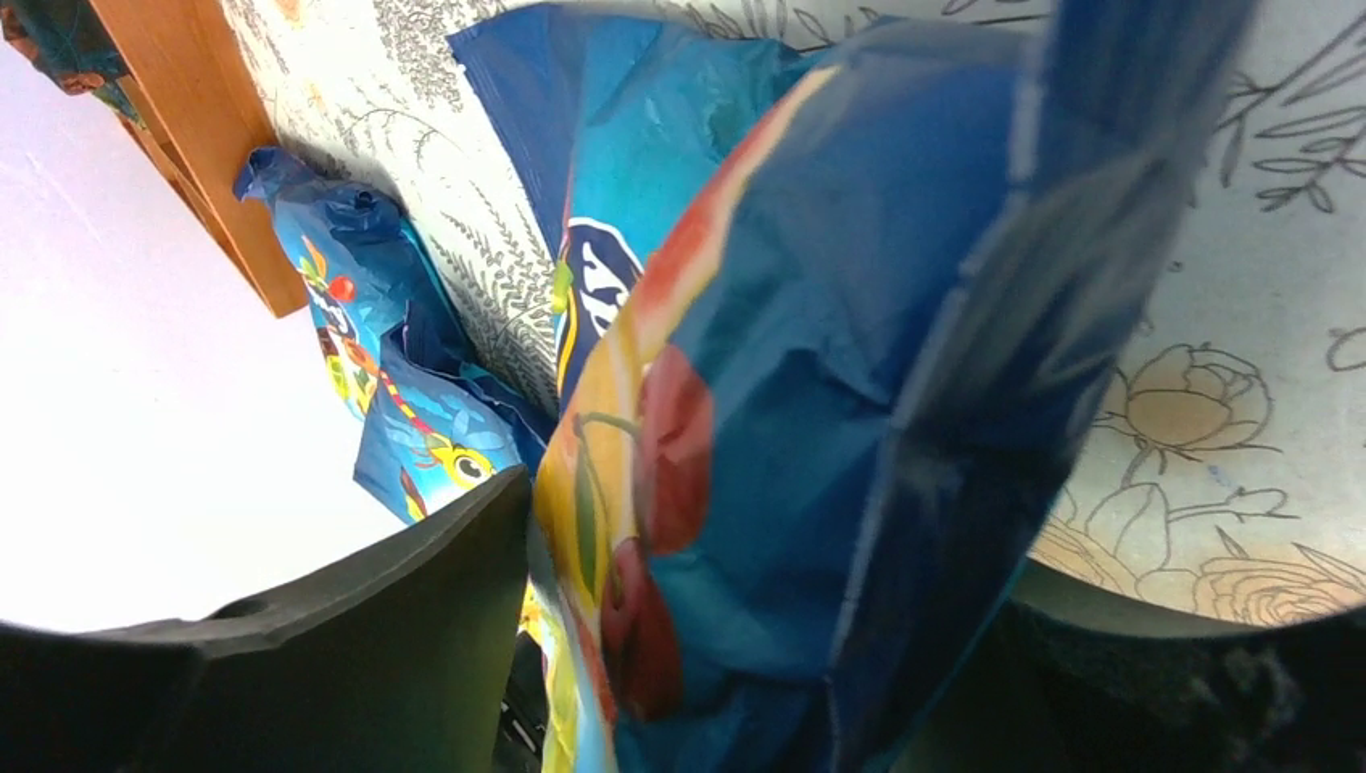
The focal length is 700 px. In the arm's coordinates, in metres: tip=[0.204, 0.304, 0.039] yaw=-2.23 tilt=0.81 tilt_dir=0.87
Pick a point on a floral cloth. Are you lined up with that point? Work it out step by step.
Floral cloth: at (1207, 522)
Spot straight below the gripper: (791, 396)
Error right in the picture ≈ 0.077 m
Error up in the picture ≈ 0.033 m (as if seen from straight overhead; perspective puts the point's pixel below the landing spot)
Picture right, in the arm's axes = (cos(yaw), sin(yaw)) = (cos(-2.23), sin(-2.23)) = (-0.612, -0.790)
Picture up, in the arm's axes = (-sin(yaw), cos(yaw)) = (0.790, -0.612)
Move = error right * picture right + error up * picture up = 0.077 * (-0.612, -0.790) + 0.033 * (0.790, -0.612) = (-0.021, -0.081) m
New position = tip + move = (0.204, 0.304) + (-0.021, -0.081) = (0.183, 0.223) m
Length of the move = sqrt((-0.021)^2 + (-0.081)^2) = 0.084 m
Lined up (within 0.02 m)? 0.084 >= 0.02, so no
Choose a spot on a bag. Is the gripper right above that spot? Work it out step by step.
Bag: at (343, 232)
Spot straight below the gripper: (791, 396)
Error right in the picture ≈ -0.209 m
Error up in the picture ≈ -0.044 m (as if seen from straight overhead; perspective puts the point's pixel above the landing spot)
Picture right, in the arm's axes = (cos(yaw), sin(yaw)) = (cos(-2.23), sin(-2.23)) = (-0.612, -0.790)
Picture up, in the arm's axes = (-sin(yaw), cos(yaw)) = (0.790, -0.612)
Move = error right * picture right + error up * picture up = -0.209 * (-0.612, -0.790) + (-0.044) * (0.790, -0.612) = (0.093, 0.192) m
New position = tip + move = (0.204, 0.304) + (0.093, 0.192) = (0.297, 0.496) m
Length of the move = sqrt(0.093^2 + 0.192^2) = 0.213 m
Lined up (within 0.02 m)? 0.213 >= 0.02, so no
